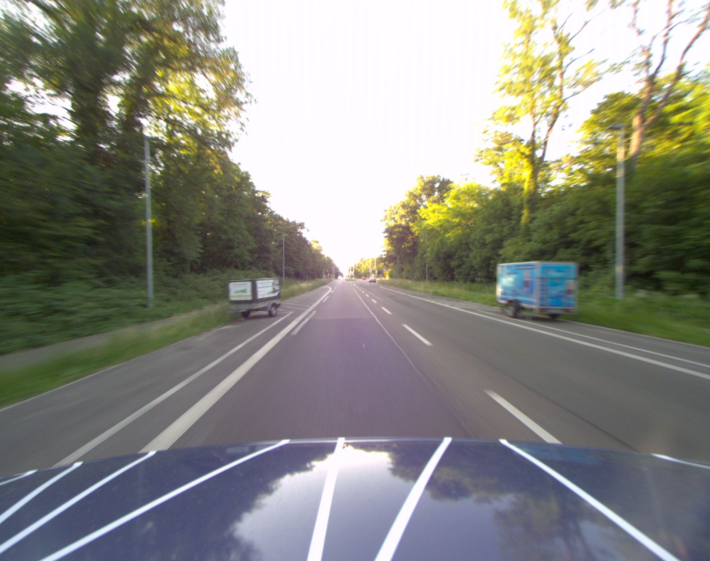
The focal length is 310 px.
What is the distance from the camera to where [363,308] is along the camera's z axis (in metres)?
15.9

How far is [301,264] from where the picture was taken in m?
71.1

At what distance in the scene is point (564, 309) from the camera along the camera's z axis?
10.9 m

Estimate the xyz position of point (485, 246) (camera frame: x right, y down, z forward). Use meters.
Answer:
(12.45, -3.29, 30.78)

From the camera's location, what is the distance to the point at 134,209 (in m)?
14.3

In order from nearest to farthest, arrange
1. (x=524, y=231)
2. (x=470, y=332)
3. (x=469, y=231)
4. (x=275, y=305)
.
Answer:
(x=470, y=332) → (x=275, y=305) → (x=524, y=231) → (x=469, y=231)

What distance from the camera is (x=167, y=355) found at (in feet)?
23.4

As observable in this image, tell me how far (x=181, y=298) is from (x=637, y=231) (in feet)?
80.8

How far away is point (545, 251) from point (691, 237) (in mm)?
8819

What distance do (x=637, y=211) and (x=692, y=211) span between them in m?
3.30

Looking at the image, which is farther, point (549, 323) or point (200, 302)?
point (200, 302)

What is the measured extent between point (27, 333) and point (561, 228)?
26.7m

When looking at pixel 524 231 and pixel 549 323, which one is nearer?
pixel 549 323

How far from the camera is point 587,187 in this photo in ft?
78.5

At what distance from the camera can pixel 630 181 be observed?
729 inches

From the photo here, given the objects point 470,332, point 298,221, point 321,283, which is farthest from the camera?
point 298,221

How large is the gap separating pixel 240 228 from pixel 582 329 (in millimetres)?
34168

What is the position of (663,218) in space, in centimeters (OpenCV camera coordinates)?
(1467, -295, 1569)

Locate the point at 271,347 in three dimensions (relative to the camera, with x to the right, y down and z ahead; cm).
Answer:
(-206, 164, 759)

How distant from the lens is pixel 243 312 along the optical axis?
11957mm

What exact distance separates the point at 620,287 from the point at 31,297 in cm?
2548

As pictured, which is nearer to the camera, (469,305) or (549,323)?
(549,323)

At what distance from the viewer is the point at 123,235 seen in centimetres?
1597
